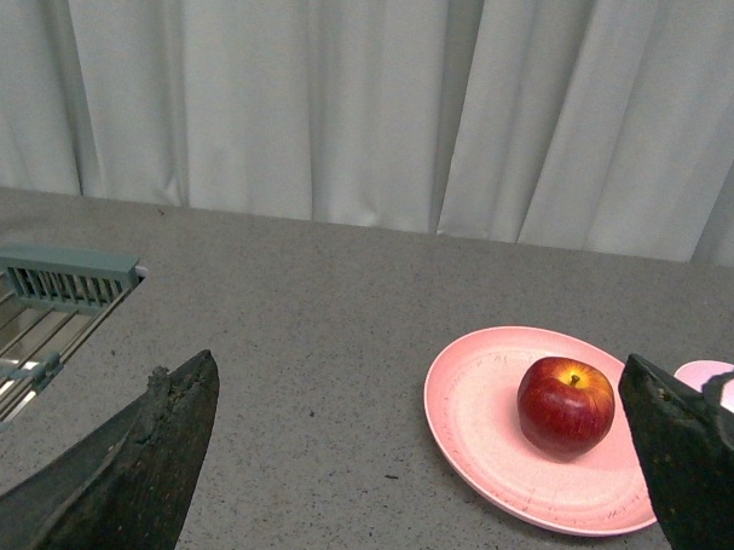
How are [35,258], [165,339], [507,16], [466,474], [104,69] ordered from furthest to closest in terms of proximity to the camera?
[104,69], [35,258], [507,16], [165,339], [466,474]

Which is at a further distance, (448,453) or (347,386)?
(347,386)

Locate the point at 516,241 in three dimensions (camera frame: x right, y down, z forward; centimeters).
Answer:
(23.6, -5.3, 75.8)

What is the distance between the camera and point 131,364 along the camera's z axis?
48.7cm

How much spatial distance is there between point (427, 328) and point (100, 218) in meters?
0.537

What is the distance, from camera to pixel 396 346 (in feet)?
1.751

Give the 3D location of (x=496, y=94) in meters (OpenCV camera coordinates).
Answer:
(0.171, -0.238, 0.637)

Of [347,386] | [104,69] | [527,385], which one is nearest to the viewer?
[527,385]

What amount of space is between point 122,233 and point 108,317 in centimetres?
20.2

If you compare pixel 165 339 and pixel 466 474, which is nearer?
pixel 466 474

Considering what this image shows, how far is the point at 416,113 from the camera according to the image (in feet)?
2.190

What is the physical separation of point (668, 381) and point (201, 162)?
76.1 cm

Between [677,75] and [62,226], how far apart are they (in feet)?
2.869

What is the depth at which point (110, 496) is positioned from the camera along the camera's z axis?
6.5cm

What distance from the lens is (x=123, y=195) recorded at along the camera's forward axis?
0.797m

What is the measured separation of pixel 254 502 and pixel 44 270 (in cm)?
46.6

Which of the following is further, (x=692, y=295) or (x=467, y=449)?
(x=692, y=295)

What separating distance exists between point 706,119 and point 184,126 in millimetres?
729

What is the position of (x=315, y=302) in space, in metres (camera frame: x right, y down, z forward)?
(-0.064, 0.034, 0.593)

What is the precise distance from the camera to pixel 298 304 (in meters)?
0.589

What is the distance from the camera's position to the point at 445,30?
2.005 feet

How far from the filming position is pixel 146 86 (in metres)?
0.705

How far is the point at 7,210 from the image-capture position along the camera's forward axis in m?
0.747
